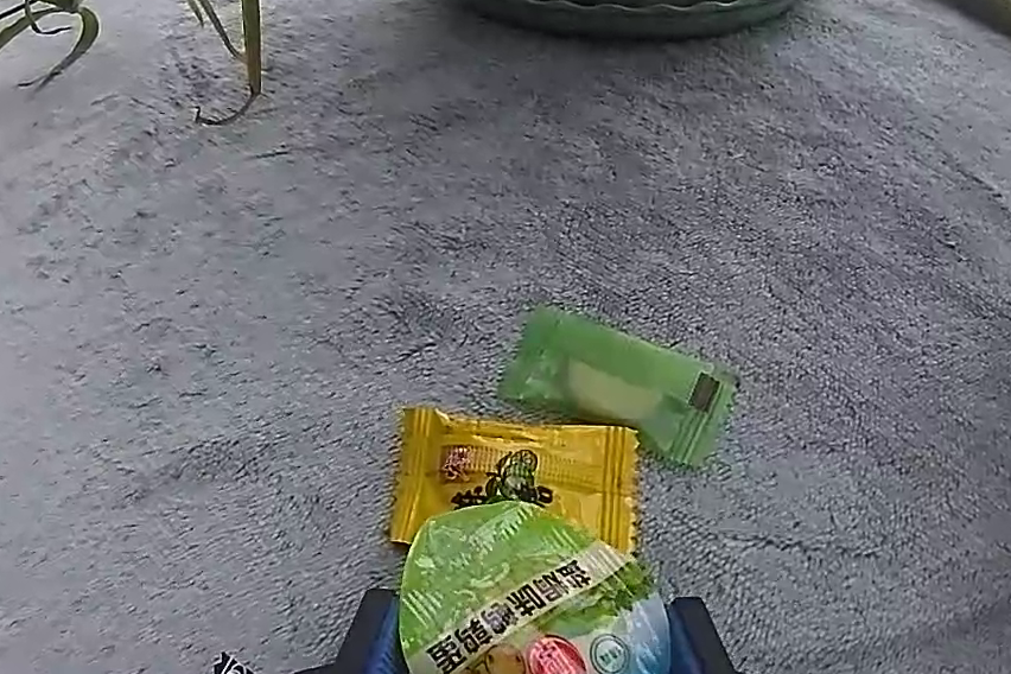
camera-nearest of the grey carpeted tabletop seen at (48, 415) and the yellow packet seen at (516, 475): The yellow packet
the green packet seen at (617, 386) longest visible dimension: 0.048 metres
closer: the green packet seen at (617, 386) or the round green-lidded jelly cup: The round green-lidded jelly cup
